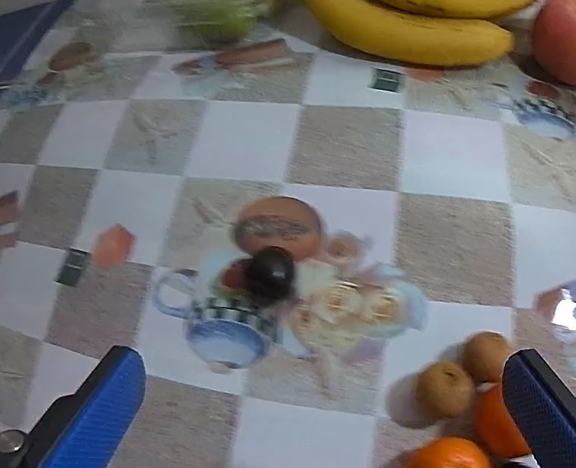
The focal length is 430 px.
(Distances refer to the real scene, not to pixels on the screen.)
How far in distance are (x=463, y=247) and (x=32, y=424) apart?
0.887ft

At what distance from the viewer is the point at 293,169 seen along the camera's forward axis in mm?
256

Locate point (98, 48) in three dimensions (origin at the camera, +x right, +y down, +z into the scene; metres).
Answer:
(-0.183, -0.173, 0.355)

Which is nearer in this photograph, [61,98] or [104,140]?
[104,140]

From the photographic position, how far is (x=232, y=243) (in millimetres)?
242

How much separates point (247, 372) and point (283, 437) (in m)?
0.04

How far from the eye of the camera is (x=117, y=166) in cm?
27.9

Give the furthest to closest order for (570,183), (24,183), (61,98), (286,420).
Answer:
(61,98) → (24,183) → (570,183) → (286,420)

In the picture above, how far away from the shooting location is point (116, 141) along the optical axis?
28.8 centimetres

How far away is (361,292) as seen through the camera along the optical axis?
218 millimetres

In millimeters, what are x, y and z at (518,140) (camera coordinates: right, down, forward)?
(146, -59, 242)

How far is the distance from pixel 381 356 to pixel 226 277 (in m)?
0.09

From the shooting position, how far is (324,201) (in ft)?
0.80

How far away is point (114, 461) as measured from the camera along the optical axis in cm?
19.5

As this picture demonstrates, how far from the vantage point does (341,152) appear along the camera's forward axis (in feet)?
0.84

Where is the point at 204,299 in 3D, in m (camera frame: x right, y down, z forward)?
(-0.045, 0.036, 0.230)

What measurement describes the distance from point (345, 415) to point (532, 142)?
20.0 cm

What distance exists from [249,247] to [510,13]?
0.24 metres

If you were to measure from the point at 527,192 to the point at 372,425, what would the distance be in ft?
0.52

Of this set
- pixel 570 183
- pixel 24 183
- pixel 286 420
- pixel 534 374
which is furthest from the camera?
pixel 24 183

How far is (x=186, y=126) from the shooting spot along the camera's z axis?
0.931 ft

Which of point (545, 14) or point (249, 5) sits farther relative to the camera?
point (249, 5)

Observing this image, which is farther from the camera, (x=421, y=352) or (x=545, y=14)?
(x=545, y=14)
